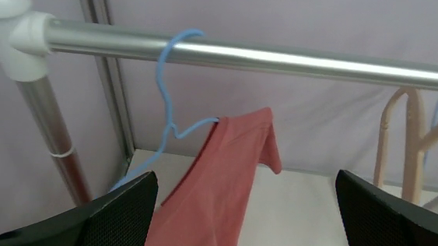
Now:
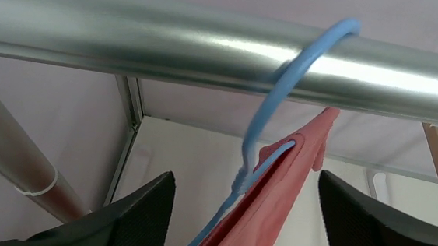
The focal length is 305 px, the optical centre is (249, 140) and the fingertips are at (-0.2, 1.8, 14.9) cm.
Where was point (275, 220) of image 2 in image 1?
[235, 203]
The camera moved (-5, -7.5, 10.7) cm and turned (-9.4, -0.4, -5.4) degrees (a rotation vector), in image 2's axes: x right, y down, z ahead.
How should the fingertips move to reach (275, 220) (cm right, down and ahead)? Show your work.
Same point in image 1: (235, 203)
Lens distortion: small
With the camera's turn undone = (235, 203) rotated by (9.4, 0.4, 5.4) degrees = (234, 151)
Shift in y = 151 - 220 = -69 px
Pixels from centre = 151 - 140 = 11 px
Depth = (focal length · move down - pixels from centre · move ahead) / shift = (305 · (-7.5) - 11 · 10.7) / (-69) = (-2287.5 - 117.7) / (-69) = -2405.2 / (-69) = 34.9 cm
Right of the camera = (x - centre x) · depth / focal length = (275 - 249) · 34.9 / 305 = 3.0 cm
Down from the camera = (y - centre y) · depth / focal length = (220 - 140) · 34.9 / 305 = 9.2 cm
From the fingertips = (right, down, depth) - fingertips = (3.0, 9.2, 34.9) - (-0.2, 1.8, 14.9) = (3.2, 7.4, 20.0) cm
Between the fingers? no
